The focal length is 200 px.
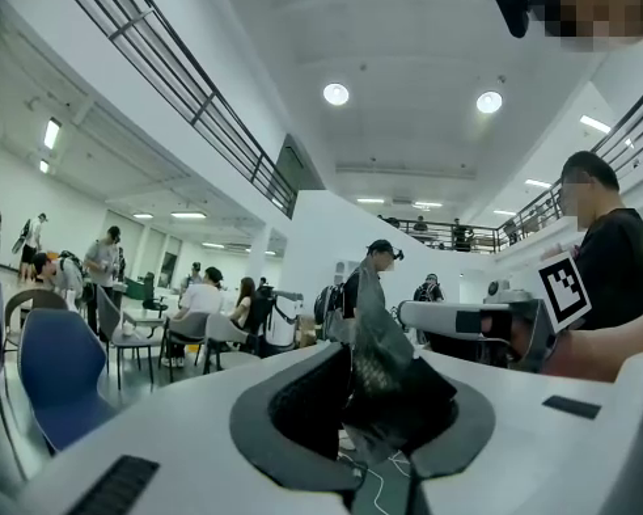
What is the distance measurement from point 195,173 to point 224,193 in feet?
1.966

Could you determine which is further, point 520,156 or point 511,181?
point 511,181

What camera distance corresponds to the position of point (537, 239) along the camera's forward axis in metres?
2.856

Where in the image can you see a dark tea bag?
(383,367)

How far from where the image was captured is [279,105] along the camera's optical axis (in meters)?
3.993

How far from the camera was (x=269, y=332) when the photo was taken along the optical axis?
321.6 cm

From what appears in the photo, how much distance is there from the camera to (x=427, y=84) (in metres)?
3.274

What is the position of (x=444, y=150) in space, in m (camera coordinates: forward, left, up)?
(5.068, -3.867, 3.495)

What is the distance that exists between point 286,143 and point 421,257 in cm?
575.2

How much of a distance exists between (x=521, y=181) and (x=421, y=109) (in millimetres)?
4683

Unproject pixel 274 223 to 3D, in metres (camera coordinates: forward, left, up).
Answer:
(4.557, 1.097, 0.778)

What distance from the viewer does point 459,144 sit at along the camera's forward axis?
4.639 meters

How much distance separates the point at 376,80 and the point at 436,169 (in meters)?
3.974

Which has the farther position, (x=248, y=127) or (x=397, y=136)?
(x=397, y=136)

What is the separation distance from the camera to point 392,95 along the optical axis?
387.4 centimetres

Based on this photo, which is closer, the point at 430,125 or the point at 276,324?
the point at 276,324

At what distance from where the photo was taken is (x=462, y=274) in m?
4.918

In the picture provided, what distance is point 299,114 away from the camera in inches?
178.07
